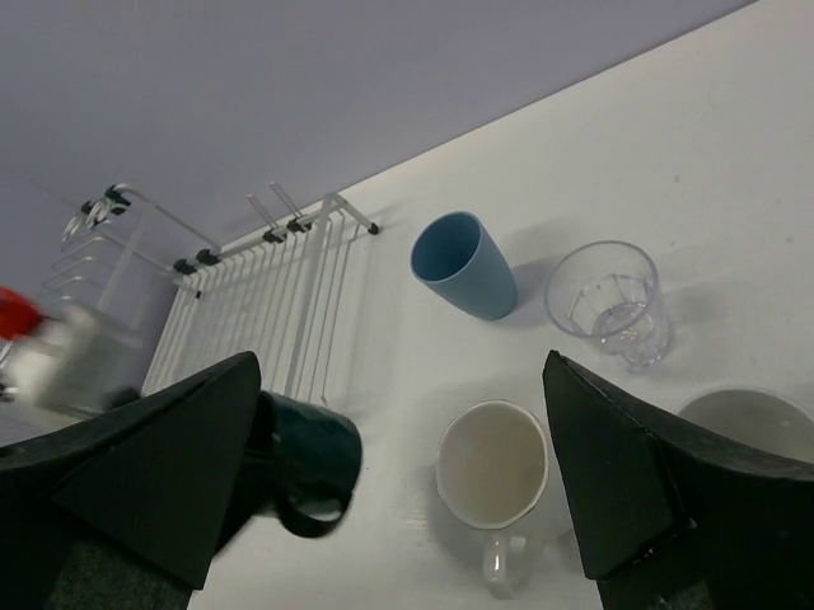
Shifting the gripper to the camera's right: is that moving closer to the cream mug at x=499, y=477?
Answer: Yes
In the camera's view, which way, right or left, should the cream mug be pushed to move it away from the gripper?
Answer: Right
